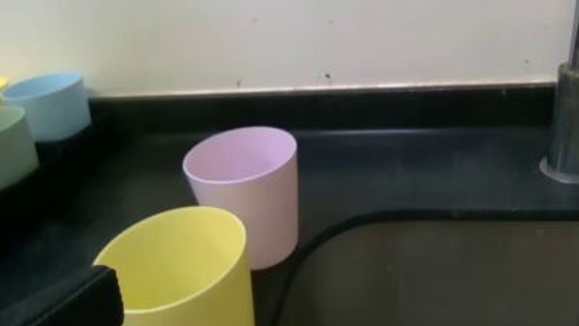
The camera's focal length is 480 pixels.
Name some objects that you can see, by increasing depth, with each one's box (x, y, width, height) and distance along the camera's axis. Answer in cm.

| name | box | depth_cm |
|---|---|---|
| light purple cup | [183, 127, 115, 142] | 35.2 |
| blue cup | [0, 73, 90, 70] | 46.3 |

